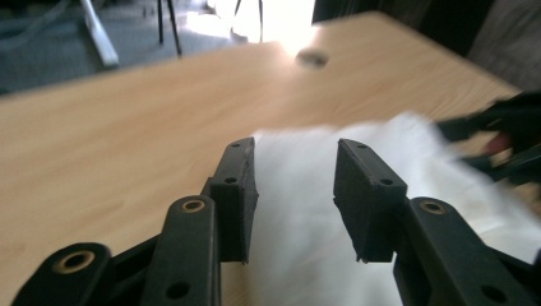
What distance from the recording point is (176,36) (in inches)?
48.07

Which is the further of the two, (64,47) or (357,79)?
(64,47)

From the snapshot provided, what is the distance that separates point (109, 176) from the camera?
0.260 meters

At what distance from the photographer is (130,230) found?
22.9 centimetres

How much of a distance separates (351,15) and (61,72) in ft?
4.864

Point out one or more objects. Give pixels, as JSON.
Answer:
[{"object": "crumpled white cloth", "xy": [407, 147]}]

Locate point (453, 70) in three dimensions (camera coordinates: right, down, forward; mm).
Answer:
(304, -138, 457)

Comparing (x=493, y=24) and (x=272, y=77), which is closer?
(x=272, y=77)

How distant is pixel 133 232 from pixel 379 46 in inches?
18.72

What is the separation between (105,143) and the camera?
0.942 ft

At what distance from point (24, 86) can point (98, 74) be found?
12.07 inches

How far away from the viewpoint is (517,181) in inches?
7.53

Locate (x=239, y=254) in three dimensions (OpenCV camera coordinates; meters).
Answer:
(-0.009, 0.030, 0.081)

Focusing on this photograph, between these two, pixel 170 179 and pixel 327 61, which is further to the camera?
pixel 327 61

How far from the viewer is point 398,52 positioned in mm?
480

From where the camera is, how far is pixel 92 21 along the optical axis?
1525mm

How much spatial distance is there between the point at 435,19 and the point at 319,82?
47.41 inches

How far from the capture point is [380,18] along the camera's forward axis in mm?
572
